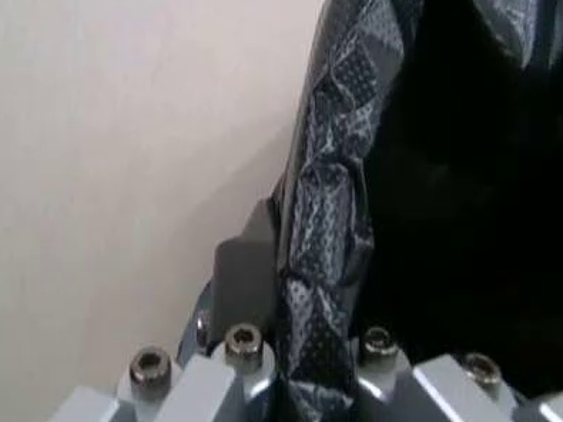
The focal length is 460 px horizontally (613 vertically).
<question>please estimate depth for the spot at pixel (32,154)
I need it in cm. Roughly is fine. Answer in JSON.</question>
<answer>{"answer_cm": 37}</answer>
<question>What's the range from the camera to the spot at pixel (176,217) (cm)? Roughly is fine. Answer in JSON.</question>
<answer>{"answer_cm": 40}</answer>
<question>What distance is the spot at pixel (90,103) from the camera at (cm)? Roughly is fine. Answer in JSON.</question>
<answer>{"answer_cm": 36}</answer>
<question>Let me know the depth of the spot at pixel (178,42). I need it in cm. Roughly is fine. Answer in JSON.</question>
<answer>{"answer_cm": 36}</answer>
